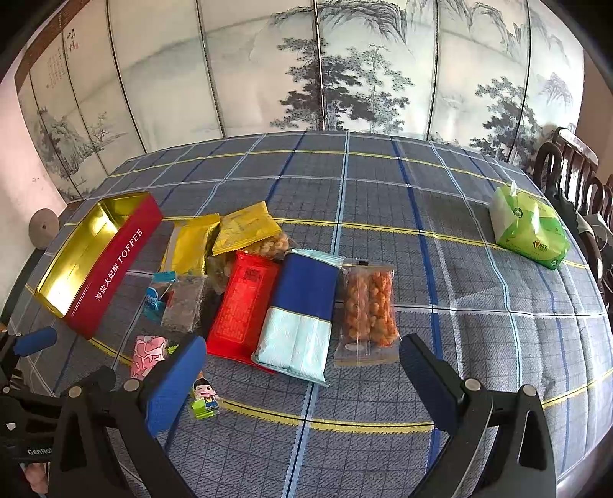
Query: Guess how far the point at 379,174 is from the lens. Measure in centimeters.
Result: 35.7
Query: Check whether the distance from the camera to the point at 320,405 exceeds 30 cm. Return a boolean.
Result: False
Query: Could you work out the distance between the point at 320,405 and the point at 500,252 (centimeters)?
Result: 29.2
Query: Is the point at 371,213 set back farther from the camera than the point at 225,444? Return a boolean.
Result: True
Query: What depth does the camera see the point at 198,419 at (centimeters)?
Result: 14.7
